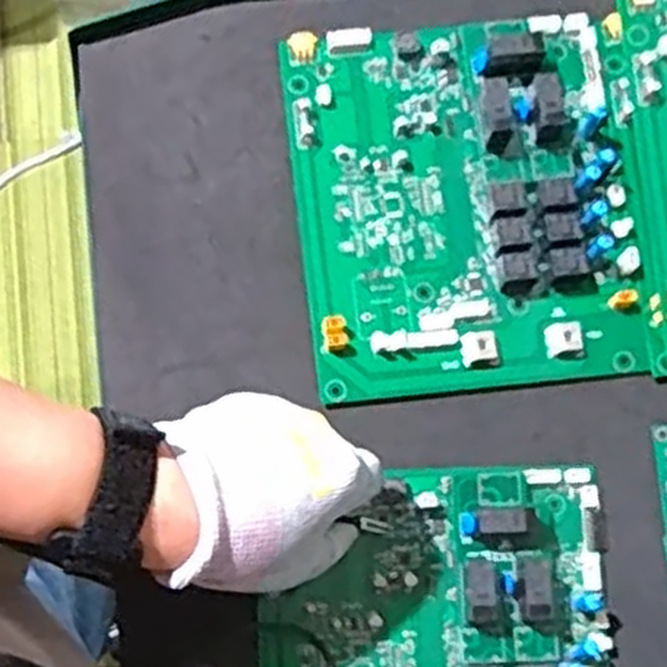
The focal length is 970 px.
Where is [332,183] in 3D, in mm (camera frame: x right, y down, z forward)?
(-1, -77, 530)

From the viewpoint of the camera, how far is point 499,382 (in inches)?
19.78

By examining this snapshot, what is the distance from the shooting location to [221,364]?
50.5 centimetres

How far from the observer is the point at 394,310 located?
1.678 feet

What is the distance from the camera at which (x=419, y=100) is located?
1.788 ft

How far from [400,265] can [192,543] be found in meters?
0.209

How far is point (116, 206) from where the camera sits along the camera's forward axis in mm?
526

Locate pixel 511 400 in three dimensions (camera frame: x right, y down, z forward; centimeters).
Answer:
(9.1, 3.5, 49.9)

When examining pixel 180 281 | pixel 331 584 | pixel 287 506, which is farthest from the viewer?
pixel 180 281

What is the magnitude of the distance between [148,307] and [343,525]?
15.9cm

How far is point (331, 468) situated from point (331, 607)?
0.102 m

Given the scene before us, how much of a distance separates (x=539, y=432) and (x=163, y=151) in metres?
0.247

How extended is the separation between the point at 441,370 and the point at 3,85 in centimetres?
117.6

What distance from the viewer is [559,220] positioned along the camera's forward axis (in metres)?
0.520

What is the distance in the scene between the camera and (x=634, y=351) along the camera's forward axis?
1.677 feet

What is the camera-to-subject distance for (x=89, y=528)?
35.1 centimetres

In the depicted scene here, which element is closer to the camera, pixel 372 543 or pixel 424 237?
pixel 372 543

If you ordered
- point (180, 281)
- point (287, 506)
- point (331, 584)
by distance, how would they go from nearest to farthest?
point (287, 506) → point (331, 584) → point (180, 281)

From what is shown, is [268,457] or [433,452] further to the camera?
[433,452]

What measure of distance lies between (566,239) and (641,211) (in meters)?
0.045

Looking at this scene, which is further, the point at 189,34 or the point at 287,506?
the point at 189,34

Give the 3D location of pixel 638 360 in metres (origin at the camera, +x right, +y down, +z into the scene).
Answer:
(0.158, 0.015, 0.510)

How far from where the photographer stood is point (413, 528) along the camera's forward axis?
47.9 centimetres
